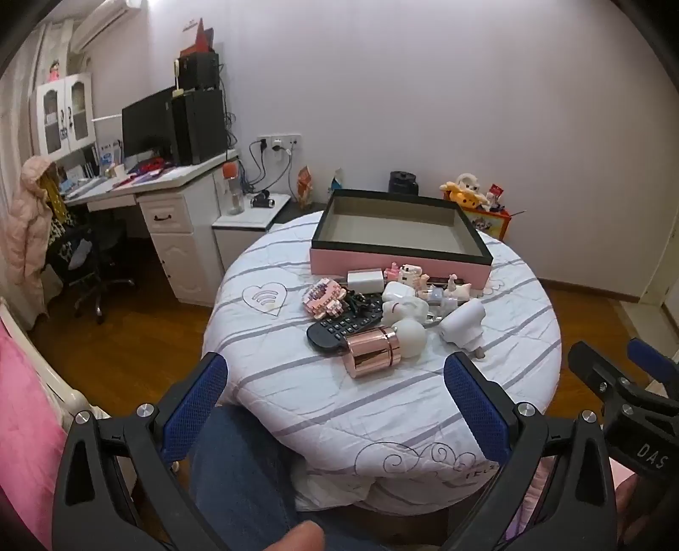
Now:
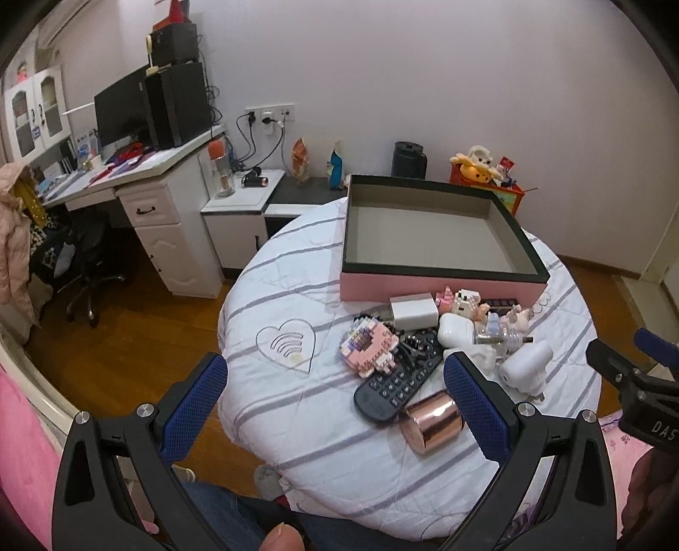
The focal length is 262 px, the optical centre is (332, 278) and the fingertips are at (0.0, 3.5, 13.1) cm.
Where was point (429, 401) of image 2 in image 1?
[363, 334]
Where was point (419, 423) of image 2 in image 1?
[353, 350]
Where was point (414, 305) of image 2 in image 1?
[365, 274]
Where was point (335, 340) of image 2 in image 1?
[301, 296]
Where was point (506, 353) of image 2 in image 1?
[444, 314]
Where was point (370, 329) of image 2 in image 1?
[325, 284]
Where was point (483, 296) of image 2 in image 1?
[428, 272]
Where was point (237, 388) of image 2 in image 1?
[222, 324]
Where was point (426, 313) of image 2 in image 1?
[373, 279]
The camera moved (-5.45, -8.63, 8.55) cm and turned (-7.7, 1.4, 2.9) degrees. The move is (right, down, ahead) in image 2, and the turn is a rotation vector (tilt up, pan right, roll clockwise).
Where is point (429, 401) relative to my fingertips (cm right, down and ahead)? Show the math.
In image 1: (363, 334)
Lens distortion: too large to triangulate
Depth ≈ 19.2 cm
Right of the camera ≈ 8.1 cm
Down from the camera ≈ 10.3 cm
From the fingertips = (right, down, depth) - fingertips = (8.1, 10.3, 19.2) - (0.0, 3.5, 13.1) = (8.1, 6.8, 6.1) cm
Is that point where the fingertips would close? no
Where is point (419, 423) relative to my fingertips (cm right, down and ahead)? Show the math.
In image 1: (353, 350)
Lens distortion: too large to triangulate
Depth ≈ 17.6 cm
Right of the camera ≈ 6.9 cm
Down from the camera ≈ 11.4 cm
From the fingertips = (right, down, depth) - fingertips = (6.9, 11.4, 17.6) - (0.0, 3.5, 13.1) = (6.9, 7.9, 4.5) cm
Is that point where the fingertips would close? no
